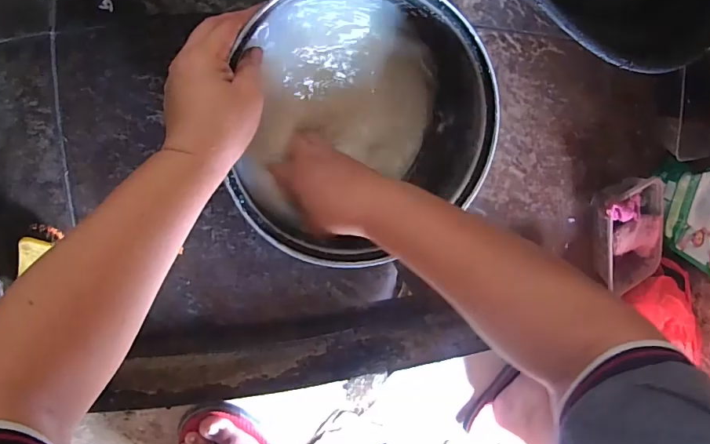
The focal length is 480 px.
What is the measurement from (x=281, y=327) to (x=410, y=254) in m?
0.268

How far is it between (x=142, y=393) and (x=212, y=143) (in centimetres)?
33.7

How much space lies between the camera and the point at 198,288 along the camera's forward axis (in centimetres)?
50.8

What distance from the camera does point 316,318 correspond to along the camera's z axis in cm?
57.1

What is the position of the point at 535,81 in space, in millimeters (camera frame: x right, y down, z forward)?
(223, -173, 547)

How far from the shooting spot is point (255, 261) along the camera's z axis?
20.51 inches

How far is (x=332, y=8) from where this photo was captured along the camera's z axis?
1.242 feet

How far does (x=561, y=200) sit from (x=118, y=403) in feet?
2.030

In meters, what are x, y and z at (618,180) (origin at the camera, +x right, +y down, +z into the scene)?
(0.399, -0.064, 0.650)

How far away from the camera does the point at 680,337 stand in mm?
664

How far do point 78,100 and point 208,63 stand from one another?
0.203 metres

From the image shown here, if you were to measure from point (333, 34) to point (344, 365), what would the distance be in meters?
0.359

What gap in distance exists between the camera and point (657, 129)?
2.044ft

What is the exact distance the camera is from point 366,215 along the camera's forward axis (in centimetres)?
35.9

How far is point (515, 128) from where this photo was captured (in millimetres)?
562

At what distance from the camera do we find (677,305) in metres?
0.630

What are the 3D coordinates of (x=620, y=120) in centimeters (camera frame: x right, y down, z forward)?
(38.2, -14.5, 60.6)
